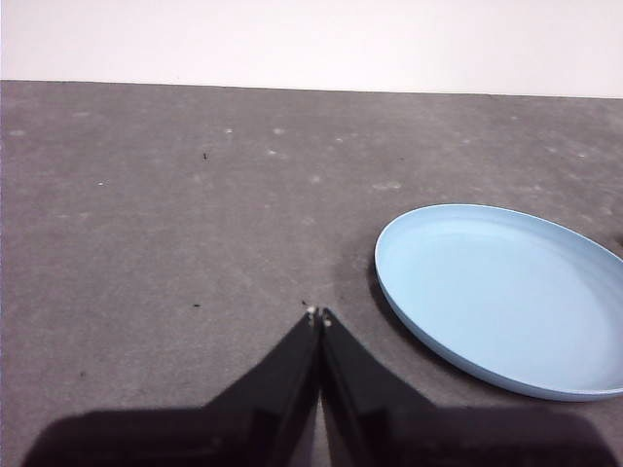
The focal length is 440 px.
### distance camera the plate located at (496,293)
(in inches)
It's roughly 13.3 in from the lens.

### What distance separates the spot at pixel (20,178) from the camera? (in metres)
Roughly 0.421 m from the viewpoint.

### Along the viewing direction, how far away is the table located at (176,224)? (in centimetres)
Somewhere near 38.1 cm.

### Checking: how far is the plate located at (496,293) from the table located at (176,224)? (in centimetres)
Estimated: 26.7 cm.

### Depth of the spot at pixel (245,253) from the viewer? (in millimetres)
356 mm.

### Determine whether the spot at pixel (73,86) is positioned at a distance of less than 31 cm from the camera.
No

